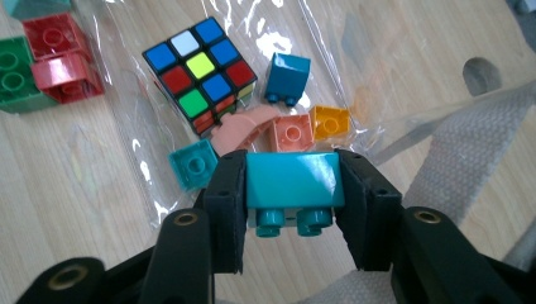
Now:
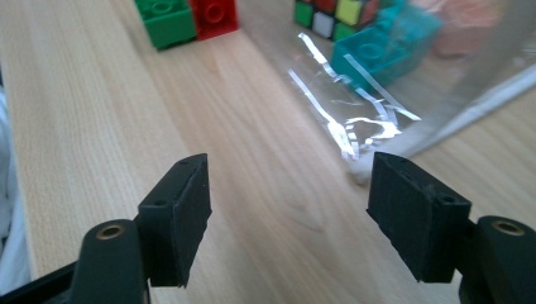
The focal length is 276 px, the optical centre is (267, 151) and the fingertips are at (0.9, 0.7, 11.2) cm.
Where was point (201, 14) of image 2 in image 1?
[58, 90]
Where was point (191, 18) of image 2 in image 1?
[45, 97]
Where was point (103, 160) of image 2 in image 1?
out of view
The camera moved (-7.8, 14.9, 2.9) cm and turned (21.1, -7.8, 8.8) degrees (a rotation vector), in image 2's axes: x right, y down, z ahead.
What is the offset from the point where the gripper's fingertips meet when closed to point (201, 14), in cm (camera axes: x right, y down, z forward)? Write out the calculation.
Match in image 1: (58, 90)
Lens distortion: small
With the camera's turn undone = (58, 90) rotated by (-21.1, 7.8, -8.8) degrees = (112, 221)
Parallax in y = 221 - 14 = 207 px
Pixels from centre = 221 - 151 = 70 px
Depth = (focal length * move down - pixels from centre * move ahead) / parallax = (276 * 14.9 - 70 * 2.9) / 207 = (4112.4 - 203) / 207 = 3909.4 / 207 = 18.9 cm
Right of the camera = (x - centre x) * depth / focal length = (201 - 267) * 18.9 / 276 = -4.5 cm
Down from the camera = (y - centre y) * depth / focal length = (14 - 151) * 18.9 / 276 = -9.4 cm
From the fingertips = (right, down, depth) - fingertips = (-4.5, -9.4, 18.9) - (0.9, 0.7, 11.2) = (-5.4, -10.1, 7.7) cm
Between the fingers? no
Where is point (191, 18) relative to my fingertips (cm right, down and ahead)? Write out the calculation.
Match in image 1: (45, 97)
Lens distortion: small
With the camera's turn undone = (45, 97) rotated by (-21.1, 7.8, -8.8) degrees = (100, 229)
Parallax in y = 229 - 18 = 211 px
Pixels from centre = 229 - 151 = 78 px
Depth = (focal length * move down - pixels from centre * move ahead) / parallax = (276 * 14.9 - 78 * 2.9) / 211 = (4112.4 - 226.2) / 211 = 3886.2 / 211 = 18.4 cm
Right of the camera = (x - centre x) * depth / focal length = (191 - 267) * 18.4 / 276 = -5.1 cm
Down from the camera = (y - centre y) * depth / focal length = (18 - 151) * 18.4 / 276 = -8.9 cm
From the fingertips = (right, down, depth) - fingertips = (-5.1, -8.9, 18.4) - (0.9, 0.7, 11.2) = (-6.0, -9.6, 7.2) cm
Between the fingers? no
